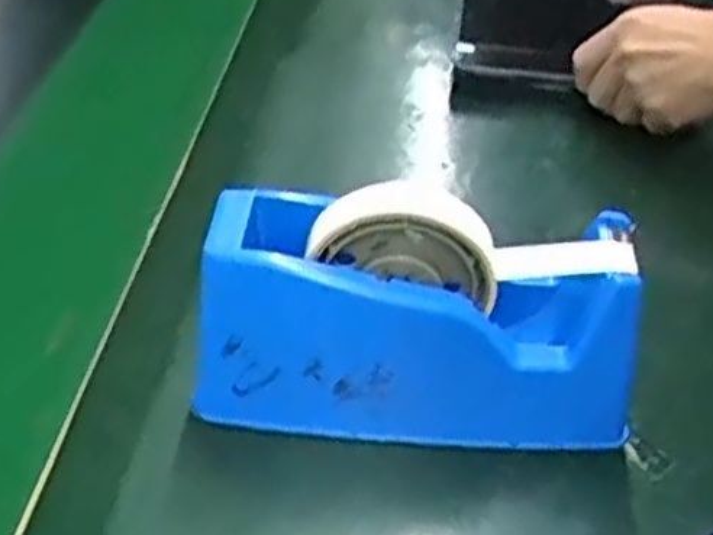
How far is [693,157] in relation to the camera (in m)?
0.663

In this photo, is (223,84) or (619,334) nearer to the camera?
(619,334)

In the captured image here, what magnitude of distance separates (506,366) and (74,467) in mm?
196

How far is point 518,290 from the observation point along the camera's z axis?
1.462ft

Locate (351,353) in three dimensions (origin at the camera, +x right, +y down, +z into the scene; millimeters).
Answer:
(-2, 38, 447)

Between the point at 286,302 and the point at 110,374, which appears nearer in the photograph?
the point at 286,302

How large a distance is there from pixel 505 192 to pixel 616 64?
124mm

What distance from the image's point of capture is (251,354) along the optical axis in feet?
1.518

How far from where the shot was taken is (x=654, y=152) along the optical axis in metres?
0.690

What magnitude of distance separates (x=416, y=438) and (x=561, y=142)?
0.979 feet

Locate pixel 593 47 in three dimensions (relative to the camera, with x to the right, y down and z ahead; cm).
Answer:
(16.0, -14.8, 68.0)

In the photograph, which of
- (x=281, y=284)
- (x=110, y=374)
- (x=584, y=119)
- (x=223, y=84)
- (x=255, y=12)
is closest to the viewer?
(x=281, y=284)

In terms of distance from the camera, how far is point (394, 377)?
449 mm

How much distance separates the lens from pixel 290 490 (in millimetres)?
455

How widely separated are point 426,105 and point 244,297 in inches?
14.09

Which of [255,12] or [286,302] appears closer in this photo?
[286,302]

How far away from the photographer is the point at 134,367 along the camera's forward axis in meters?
0.507

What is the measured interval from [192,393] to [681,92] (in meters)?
0.347

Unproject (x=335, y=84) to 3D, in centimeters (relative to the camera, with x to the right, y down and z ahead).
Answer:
(-1.7, -14.5, 80.1)

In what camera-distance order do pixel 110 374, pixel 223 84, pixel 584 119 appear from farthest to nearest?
pixel 223 84, pixel 584 119, pixel 110 374

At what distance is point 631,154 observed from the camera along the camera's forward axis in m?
0.706

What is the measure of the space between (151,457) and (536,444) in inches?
6.93

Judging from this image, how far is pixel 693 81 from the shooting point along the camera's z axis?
0.594 meters
